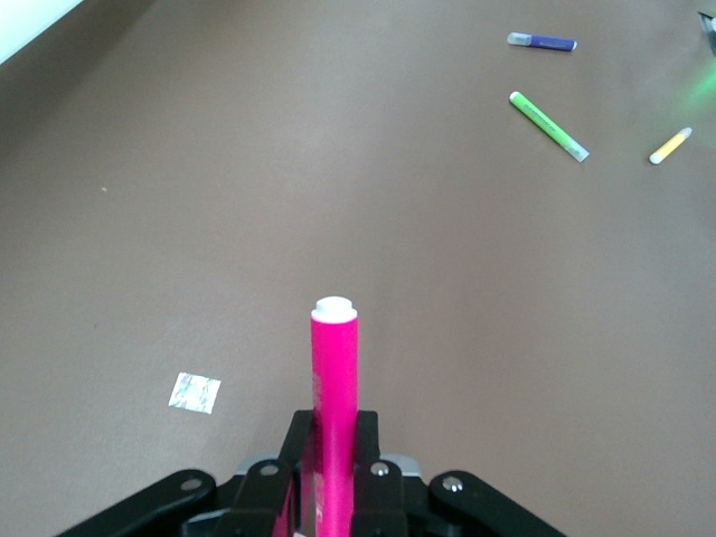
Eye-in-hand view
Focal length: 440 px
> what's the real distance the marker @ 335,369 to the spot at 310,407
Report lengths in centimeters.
~19.6 centimetres.
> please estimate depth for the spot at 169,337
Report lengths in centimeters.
~32.2 centimetres.
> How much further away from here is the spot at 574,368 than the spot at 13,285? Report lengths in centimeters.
~10.1 centimetres.
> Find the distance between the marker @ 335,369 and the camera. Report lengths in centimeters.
~14.4 centimetres.
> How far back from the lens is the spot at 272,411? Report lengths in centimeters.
~31.7 centimetres.
